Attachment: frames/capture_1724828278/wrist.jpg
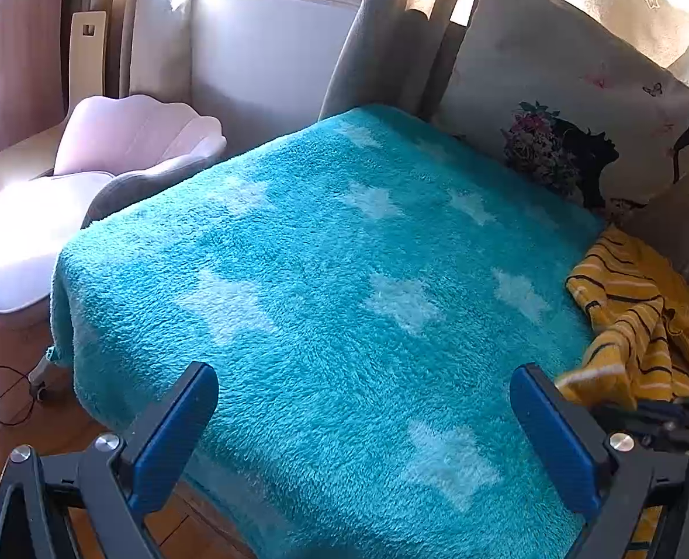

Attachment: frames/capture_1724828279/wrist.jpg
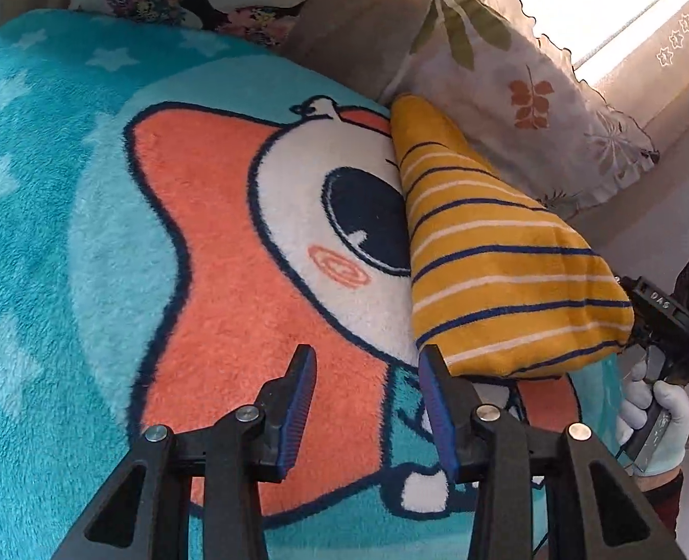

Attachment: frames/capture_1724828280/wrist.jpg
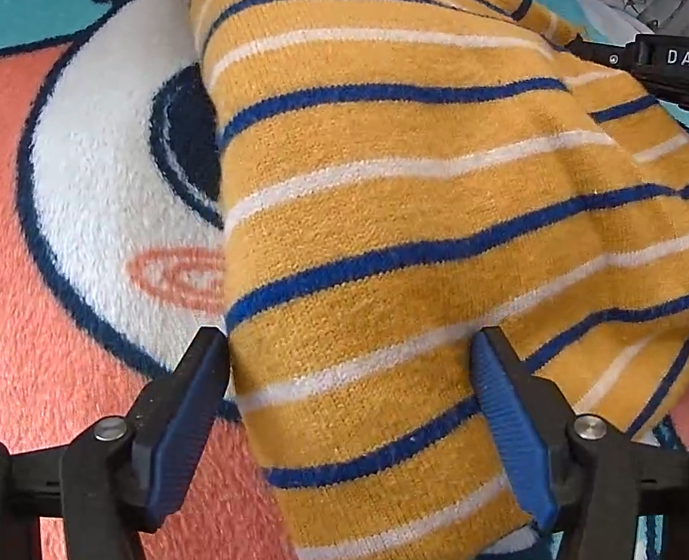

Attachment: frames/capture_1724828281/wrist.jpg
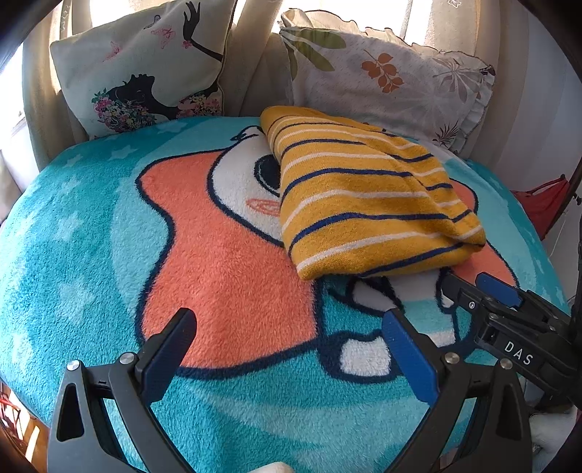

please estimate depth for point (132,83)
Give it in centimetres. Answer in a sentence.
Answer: It's 22.1 cm away.
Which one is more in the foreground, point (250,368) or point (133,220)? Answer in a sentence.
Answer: Point (250,368) sits closer.
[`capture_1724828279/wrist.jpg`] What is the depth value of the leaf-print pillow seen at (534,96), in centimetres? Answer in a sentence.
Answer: I'd estimate 28.4 cm.
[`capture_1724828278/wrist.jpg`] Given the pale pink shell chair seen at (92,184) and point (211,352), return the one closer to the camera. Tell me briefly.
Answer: Looks like point (211,352).
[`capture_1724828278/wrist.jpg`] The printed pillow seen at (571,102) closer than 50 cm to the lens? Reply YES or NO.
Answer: YES
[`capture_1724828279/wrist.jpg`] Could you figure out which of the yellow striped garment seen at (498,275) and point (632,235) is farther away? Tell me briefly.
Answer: Looks like point (632,235).
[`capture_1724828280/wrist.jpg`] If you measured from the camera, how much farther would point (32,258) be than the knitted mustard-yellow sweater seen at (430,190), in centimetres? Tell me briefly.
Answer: Something like 2.1 cm.
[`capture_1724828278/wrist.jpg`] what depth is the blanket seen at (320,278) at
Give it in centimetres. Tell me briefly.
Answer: Depth: 23.6 cm.
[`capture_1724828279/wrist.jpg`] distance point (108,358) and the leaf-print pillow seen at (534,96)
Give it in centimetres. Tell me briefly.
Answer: ~46.1 cm
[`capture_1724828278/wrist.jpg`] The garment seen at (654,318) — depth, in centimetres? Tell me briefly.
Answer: Close to 24.6 cm.
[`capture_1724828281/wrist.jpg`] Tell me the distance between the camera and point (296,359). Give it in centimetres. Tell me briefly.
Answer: 13.0 cm from the camera.
